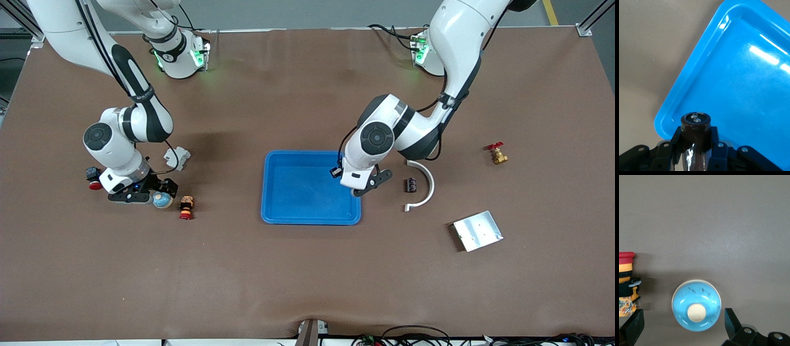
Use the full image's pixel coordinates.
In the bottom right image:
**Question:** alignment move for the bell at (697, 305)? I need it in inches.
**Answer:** right by 0.6 inches and up by 0.5 inches

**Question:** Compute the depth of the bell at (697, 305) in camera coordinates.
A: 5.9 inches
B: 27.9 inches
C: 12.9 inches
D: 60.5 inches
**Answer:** A

